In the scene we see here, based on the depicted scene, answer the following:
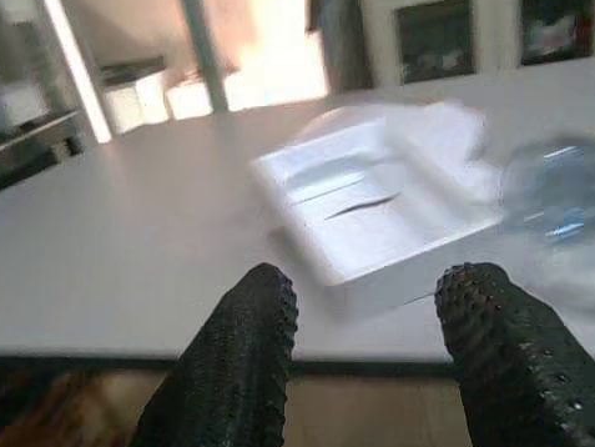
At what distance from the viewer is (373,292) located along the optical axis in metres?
0.243

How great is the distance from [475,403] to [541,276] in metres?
0.179

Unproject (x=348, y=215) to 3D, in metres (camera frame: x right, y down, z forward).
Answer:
(0.033, -0.005, 0.326)

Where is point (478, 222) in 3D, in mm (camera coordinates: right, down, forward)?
(96, 0, 263)

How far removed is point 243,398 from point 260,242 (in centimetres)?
30.1

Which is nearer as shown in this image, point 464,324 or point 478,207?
point 464,324

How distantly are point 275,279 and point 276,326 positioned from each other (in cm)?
1.6

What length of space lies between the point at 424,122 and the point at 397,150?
92 millimetres

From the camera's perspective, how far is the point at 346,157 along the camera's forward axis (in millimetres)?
355

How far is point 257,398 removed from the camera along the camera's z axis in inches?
2.53

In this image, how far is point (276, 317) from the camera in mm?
81

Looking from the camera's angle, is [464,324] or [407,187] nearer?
[464,324]

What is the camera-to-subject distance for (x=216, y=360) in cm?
6.7

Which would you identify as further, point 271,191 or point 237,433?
point 271,191

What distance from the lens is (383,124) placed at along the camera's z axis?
1.182ft

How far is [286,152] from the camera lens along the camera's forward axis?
1.149 ft

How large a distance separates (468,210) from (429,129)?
0.158 meters

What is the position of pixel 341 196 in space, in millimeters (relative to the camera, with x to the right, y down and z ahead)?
(29, -18, 344)

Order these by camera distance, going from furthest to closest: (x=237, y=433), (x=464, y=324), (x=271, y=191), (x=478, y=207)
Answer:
1. (x=271, y=191)
2. (x=478, y=207)
3. (x=464, y=324)
4. (x=237, y=433)

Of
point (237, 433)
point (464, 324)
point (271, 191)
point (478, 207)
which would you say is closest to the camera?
point (237, 433)

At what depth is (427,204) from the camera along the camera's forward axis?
1.003 ft

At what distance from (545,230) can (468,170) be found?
12.8 centimetres

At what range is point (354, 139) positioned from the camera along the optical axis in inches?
14.06
